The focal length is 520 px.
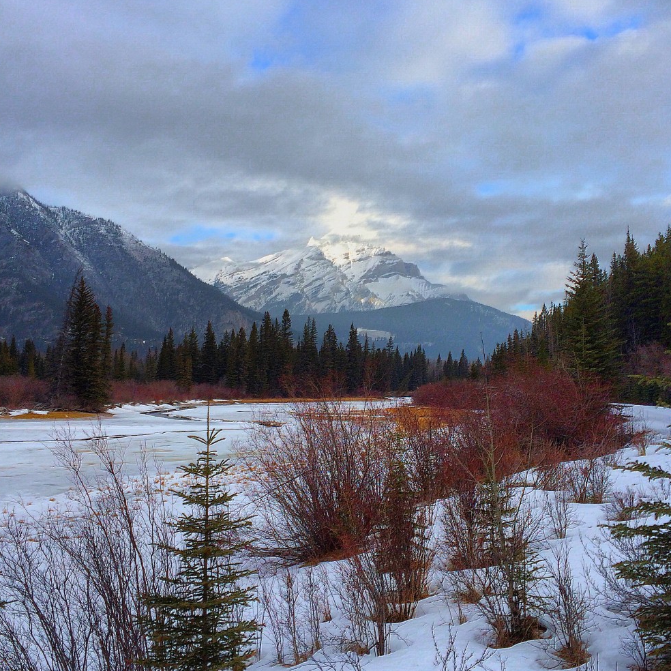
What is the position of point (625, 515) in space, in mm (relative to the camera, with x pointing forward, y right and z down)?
(7002, 3911, 2434)

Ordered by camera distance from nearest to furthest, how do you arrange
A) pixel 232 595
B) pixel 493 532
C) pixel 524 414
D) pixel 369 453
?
pixel 232 595, pixel 493 532, pixel 369 453, pixel 524 414

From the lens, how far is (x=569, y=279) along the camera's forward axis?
5413 centimetres

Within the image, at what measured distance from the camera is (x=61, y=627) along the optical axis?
178 inches

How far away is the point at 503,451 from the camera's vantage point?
1057 cm

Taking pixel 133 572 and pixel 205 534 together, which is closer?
pixel 205 534

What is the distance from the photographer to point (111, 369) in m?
76.8

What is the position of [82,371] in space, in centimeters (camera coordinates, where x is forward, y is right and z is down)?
(5224, -2524, 367)

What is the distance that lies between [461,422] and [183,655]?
31.0 ft

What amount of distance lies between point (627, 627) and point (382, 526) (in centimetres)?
303

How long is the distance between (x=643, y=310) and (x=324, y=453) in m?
65.7

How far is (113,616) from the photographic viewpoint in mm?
4757

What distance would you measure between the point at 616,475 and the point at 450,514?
26.2 ft

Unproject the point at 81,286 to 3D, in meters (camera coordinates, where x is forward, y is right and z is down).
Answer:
(54.99, -26.75, -5.11)

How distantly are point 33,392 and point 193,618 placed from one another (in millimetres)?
56447

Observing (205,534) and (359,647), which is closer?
(205,534)

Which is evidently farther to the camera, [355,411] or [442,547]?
[355,411]

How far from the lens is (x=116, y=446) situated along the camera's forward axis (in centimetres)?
2428

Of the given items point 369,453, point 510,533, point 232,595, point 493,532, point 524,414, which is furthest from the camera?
point 524,414

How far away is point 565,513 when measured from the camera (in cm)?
830

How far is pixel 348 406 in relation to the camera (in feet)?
37.8

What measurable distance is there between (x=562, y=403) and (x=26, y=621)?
17.3 metres

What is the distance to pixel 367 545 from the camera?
268 inches
